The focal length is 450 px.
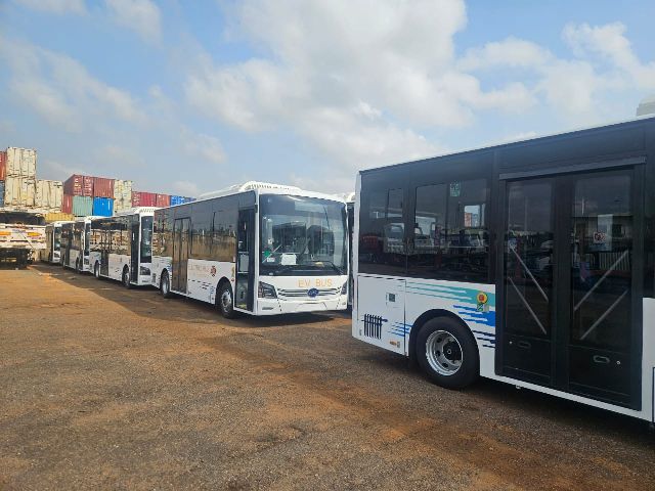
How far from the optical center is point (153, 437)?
13.5 feet

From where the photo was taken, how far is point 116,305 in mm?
12992

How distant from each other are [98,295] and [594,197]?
50.1 feet

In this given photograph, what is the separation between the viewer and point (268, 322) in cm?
1082

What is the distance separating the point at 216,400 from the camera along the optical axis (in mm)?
5109

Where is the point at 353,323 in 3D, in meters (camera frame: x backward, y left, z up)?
(-7.23, -0.42, -1.25)

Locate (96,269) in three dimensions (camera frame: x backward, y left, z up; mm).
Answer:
(-22141, 11309, -1179)

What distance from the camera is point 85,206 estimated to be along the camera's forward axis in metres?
42.4

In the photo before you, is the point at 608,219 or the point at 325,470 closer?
the point at 325,470

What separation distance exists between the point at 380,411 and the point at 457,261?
2043mm

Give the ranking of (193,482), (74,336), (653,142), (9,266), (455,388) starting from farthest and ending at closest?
1. (9,266)
2. (74,336)
3. (455,388)
4. (653,142)
5. (193,482)

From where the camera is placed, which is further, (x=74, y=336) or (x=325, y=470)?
(x=74, y=336)

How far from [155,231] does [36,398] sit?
468 inches

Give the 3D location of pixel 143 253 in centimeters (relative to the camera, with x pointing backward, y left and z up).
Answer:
(-1725, 701, -29)

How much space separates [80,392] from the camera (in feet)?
17.5

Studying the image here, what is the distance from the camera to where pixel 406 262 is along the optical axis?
626cm

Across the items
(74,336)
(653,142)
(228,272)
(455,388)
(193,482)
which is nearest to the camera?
(193,482)

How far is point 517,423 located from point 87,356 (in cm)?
617

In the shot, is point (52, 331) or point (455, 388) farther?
point (52, 331)

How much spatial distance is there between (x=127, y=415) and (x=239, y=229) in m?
6.37

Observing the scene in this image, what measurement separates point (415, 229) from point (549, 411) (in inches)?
105

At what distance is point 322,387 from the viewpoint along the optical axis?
571 cm

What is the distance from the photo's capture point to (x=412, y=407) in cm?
504
